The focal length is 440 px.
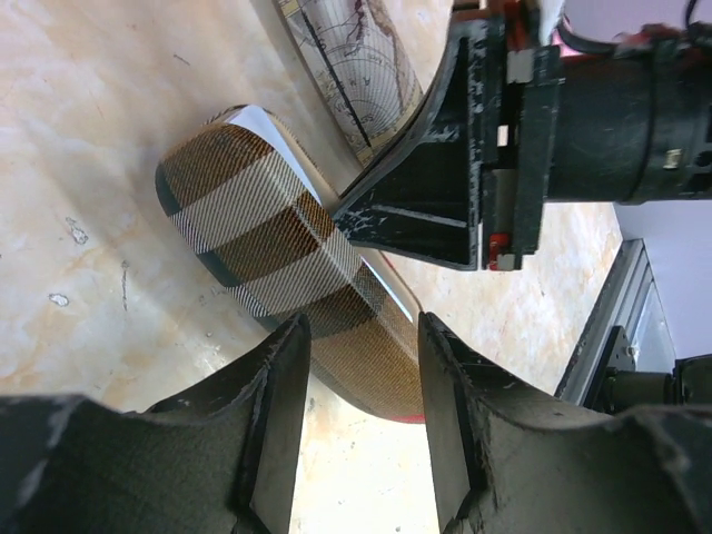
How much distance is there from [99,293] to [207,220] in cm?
5.0

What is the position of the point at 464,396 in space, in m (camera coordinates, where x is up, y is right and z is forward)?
(-0.025, 0.020, 0.084)

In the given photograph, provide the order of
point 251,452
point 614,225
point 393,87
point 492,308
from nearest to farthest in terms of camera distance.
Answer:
point 251,452 → point 393,87 → point 492,308 → point 614,225

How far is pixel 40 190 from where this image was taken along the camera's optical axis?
152 millimetres

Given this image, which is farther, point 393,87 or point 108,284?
point 393,87

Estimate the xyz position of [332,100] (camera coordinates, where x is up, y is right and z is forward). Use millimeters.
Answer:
(92, -16, 238)

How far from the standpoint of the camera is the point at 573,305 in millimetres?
471

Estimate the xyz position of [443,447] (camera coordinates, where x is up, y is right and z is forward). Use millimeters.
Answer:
(-44, 20, 105)

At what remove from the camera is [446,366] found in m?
0.099

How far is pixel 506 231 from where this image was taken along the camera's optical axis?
176 mm

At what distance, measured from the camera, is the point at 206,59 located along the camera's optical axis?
0.661 ft

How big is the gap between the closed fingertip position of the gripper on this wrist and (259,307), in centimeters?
4.9

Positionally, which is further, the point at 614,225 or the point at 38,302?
the point at 614,225

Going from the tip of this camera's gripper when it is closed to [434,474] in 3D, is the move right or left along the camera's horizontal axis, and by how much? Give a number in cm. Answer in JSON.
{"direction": "right", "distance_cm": 1.9}

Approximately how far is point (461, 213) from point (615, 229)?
1.740 ft

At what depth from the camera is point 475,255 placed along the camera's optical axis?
186 millimetres

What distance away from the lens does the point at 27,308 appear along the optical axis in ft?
0.477

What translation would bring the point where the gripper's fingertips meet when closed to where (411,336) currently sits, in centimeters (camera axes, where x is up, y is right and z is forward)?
(-0.9, 2.0, 3.2)

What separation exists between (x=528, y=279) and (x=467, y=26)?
0.310m

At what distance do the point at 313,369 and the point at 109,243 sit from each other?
9.7 centimetres

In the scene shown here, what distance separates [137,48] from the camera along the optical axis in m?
0.180

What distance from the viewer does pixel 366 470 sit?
0.241 m

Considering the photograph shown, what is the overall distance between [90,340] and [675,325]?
84.3 centimetres

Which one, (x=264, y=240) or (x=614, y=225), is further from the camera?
(x=614, y=225)

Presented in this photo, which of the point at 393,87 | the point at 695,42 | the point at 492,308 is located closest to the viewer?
the point at 695,42

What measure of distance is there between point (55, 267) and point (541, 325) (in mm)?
385

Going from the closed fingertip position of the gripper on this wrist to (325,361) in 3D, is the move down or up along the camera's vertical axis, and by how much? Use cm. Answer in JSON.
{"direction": "down", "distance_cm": 2.0}
